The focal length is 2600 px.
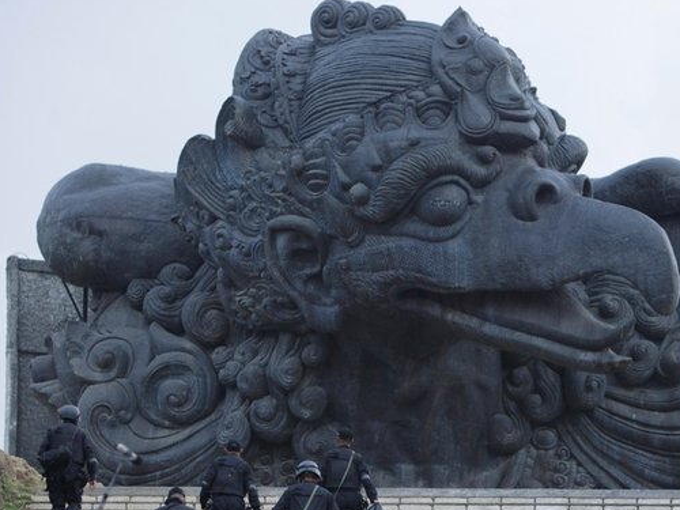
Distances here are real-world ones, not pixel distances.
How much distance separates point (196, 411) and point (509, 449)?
3410mm

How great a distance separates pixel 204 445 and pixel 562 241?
482 cm

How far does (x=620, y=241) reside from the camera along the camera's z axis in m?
25.8

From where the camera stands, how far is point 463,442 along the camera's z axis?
27.7 metres

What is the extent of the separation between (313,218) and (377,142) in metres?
1.15

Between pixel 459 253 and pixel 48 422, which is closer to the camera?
pixel 459 253

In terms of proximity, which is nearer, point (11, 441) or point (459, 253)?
point (459, 253)

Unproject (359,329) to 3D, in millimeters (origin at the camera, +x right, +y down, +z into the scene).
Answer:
(206, 783, 27212)

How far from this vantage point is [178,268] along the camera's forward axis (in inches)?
1139

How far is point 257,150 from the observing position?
27.9 m

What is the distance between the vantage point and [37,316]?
31.2 metres

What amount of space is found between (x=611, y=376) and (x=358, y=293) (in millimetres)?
3420

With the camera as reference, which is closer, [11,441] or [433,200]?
[433,200]

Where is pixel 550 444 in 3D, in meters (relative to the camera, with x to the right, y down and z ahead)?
(2.27, 2.04, 28.03)

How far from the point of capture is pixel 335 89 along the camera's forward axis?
89.4 ft

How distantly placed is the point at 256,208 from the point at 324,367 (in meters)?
1.86

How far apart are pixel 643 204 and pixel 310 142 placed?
4.21 metres

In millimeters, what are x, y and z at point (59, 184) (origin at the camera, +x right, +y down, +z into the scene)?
(-3218, -810, 29852)

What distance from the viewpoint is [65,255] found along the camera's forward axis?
29141mm

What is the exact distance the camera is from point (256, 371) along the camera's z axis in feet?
90.9

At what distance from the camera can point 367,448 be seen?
27.8 metres
